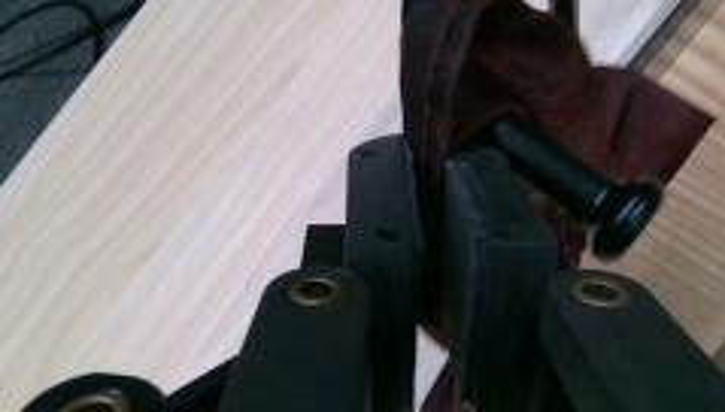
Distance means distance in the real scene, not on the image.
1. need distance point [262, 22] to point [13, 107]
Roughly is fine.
~111 centimeters
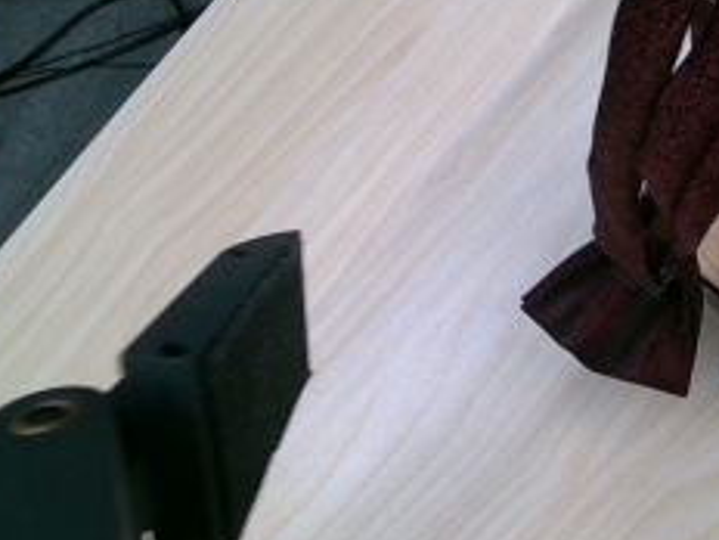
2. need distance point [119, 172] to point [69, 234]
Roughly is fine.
~4 centimeters
